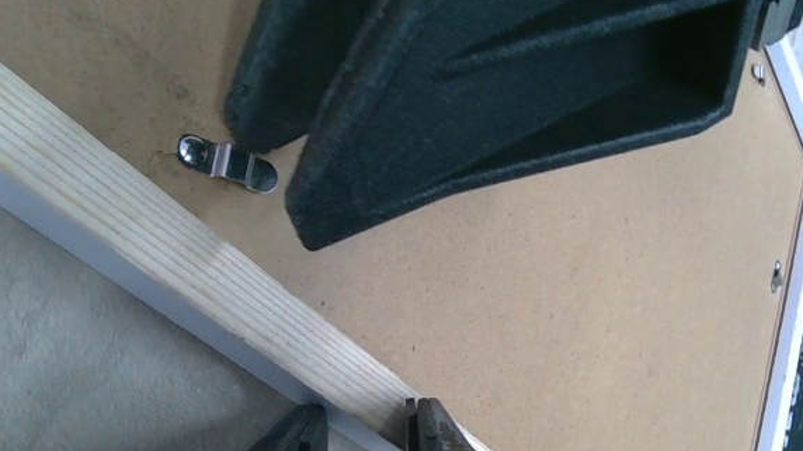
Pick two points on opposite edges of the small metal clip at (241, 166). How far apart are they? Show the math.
Actual size ≈ 2.2 cm
Endpoints: (179, 145), (277, 179)
Size in the image = sqrt((277 - 179)^2 + (179 - 145)^2) = 104 px
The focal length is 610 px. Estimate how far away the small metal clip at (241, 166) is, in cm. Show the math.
Distance from the camera = focal length * actual size / size in the image = 610 * 2.2 / 104 = 12.9 cm
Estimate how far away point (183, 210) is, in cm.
11.5
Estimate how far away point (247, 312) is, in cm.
12.4
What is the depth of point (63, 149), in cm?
10.1
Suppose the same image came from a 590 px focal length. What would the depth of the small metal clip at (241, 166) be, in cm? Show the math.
Distance from the camera = focal length * actual size / size in the image = 590 * 2.2 / 104 = 12.5 cm
